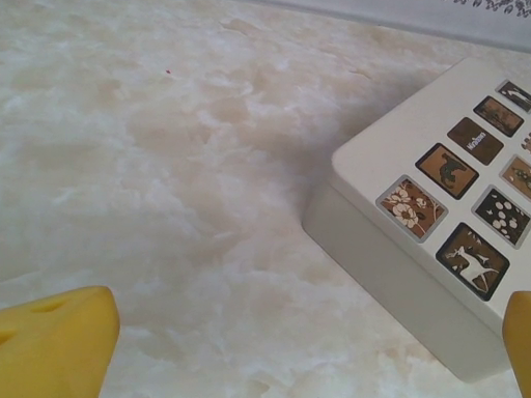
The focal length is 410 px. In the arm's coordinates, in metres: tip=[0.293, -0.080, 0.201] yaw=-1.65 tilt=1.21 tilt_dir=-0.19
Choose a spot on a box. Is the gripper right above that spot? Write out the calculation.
Box: pixel (474, 197)
Where the gripper would land: below the image
Gap right in the image ≈ 0.149 m
Gap up in the image ≈ 0.137 m
Image right, in the arm's axes = (cos(yaw), sin(yaw)) = (cos(-1.65), sin(-1.65)) = (-0.079, -0.997)
Image up, in the arm's axes = (-sin(yaw), cos(yaw)) = (0.997, -0.079)
Move = gap right × image right + gap up × image up = 0.149 × (-0.079, -0.997) + 0.137 × (0.997, -0.079) = (0.125, -0.159) m
Target = tip + move = (0.293, -0.080) + (0.125, -0.159) = (0.418, -0.239) m
Distance to move = √(0.125² + (-0.159)²) = 0.202 m
Lined up (within 0.02 m)? 0.202 ≥ 0.02, so no
